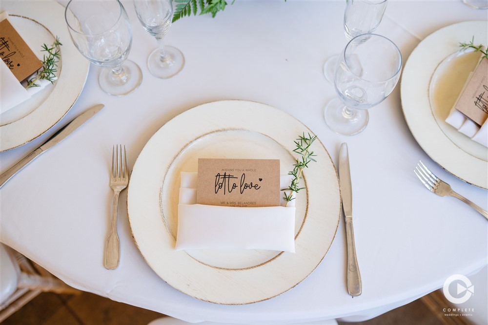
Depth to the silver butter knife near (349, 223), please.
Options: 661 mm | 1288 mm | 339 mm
661 mm

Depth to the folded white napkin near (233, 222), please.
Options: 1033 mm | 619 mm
619 mm

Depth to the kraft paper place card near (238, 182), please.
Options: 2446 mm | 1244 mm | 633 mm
633 mm

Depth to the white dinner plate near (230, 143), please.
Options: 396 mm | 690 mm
690 mm

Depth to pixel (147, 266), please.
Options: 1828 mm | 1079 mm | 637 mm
637 mm

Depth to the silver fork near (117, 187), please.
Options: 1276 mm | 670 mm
670 mm

